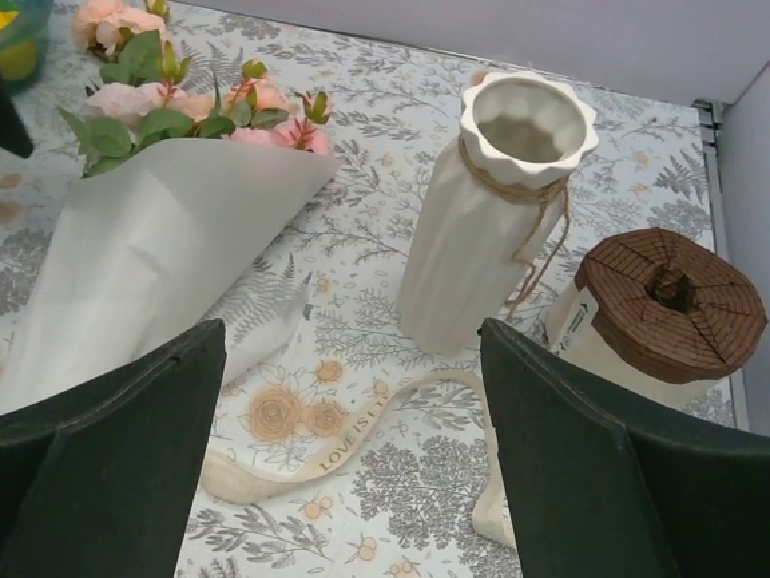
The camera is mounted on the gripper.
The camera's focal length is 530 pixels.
Out of the vase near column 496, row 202 and the brown lid, the one positioned closer to the gripper's fingertips is the vase.
With respect to the paper near column 155, row 236, the fingertips show up on the right side of the frame.
